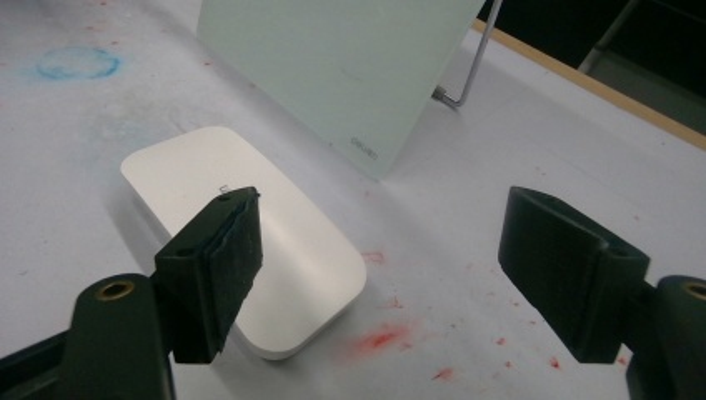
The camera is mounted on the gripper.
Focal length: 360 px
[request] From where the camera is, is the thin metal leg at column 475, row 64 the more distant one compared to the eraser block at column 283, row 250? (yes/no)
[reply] Yes.
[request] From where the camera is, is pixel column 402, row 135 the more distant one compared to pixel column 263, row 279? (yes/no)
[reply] Yes.
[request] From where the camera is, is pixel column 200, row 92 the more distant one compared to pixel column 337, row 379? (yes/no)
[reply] Yes.
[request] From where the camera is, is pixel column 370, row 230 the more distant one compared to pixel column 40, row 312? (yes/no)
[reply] Yes.
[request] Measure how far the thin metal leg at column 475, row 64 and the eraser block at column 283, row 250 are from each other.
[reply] Estimated: 208 mm.
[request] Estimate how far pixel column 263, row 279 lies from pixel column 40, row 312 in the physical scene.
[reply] Just about 90 mm.
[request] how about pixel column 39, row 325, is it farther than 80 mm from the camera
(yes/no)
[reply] Yes.
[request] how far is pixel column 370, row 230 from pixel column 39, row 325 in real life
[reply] Estimated: 153 mm.
